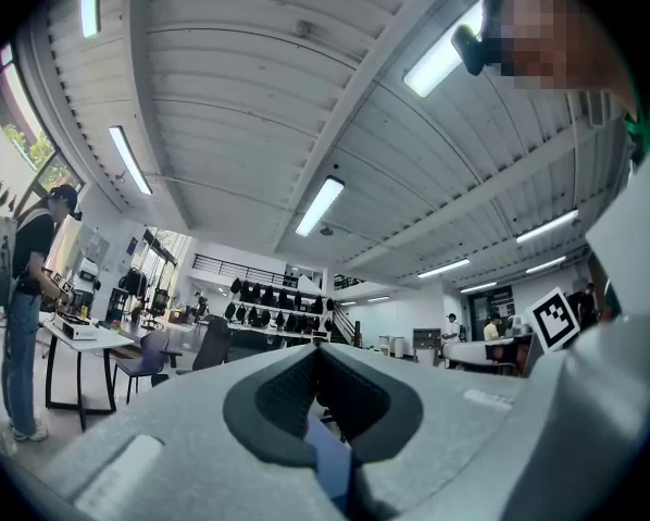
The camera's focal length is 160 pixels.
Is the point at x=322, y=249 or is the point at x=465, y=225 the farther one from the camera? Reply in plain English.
It's the point at x=322, y=249.
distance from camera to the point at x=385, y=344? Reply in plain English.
Its depth is about 5.52 meters.
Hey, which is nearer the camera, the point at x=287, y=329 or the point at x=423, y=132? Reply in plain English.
The point at x=423, y=132 sits closer.
